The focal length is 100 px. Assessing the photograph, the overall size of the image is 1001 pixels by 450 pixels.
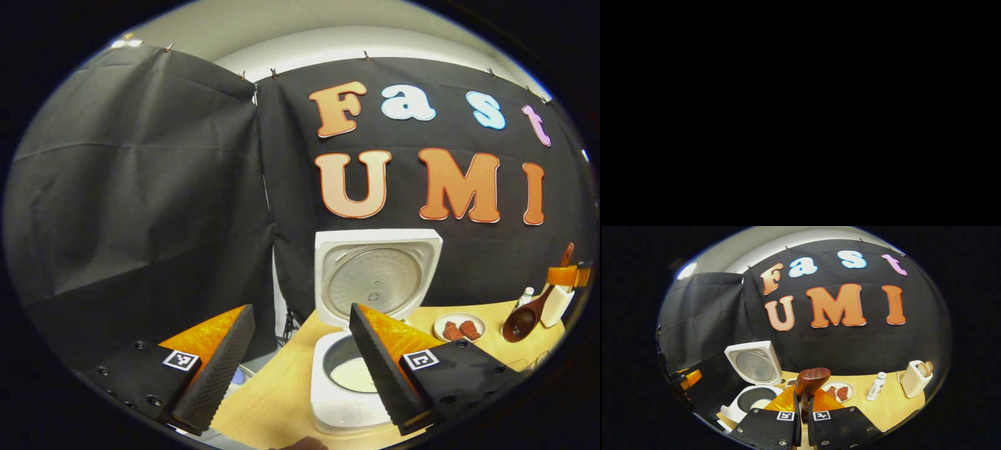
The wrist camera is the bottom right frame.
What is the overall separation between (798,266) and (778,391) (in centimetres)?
93.4

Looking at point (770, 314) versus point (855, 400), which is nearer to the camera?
point (855, 400)

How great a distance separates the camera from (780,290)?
2.353ft

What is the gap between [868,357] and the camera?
1.999ft

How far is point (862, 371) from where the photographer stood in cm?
66.3

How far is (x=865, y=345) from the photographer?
59.9 cm

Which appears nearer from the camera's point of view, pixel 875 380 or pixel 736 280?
pixel 875 380

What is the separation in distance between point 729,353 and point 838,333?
2.149 ft

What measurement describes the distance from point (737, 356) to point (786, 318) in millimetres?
531

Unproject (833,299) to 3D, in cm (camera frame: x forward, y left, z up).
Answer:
(58.2, -20.1, 29.9)

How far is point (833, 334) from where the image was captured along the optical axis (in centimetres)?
67.8

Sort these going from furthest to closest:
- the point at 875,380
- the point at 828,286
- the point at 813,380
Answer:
the point at 828,286, the point at 875,380, the point at 813,380

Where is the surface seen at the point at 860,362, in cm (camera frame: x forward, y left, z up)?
(65.2, -43.8, -19.8)

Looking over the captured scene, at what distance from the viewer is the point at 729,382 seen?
73.5 centimetres

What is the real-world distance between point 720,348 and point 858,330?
1268mm

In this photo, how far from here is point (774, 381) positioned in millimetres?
423

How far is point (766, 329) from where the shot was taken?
37.28 inches

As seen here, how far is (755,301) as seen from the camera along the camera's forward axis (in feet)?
2.880

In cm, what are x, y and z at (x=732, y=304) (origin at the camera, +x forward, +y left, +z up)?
(84.6, 77.0, 43.8)

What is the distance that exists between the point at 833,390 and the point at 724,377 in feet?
3.243

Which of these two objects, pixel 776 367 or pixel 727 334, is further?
pixel 727 334

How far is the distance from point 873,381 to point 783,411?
2.255ft

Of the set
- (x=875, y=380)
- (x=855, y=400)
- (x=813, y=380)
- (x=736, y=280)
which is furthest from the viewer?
(x=736, y=280)
